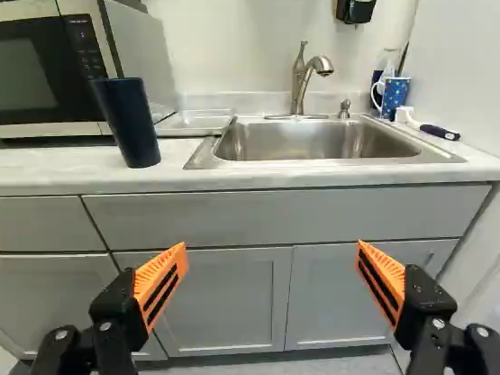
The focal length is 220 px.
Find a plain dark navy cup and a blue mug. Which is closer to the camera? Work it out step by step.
Plain dark navy cup: pixel (131, 127), depth ≈ 41.9 cm
Blue mug: pixel (395, 99), depth ≈ 79.5 cm
Compare the depths: 41.9 < 79.5
Answer: plain dark navy cup
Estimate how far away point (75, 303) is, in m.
0.607
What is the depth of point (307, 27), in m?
0.810
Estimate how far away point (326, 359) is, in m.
0.905
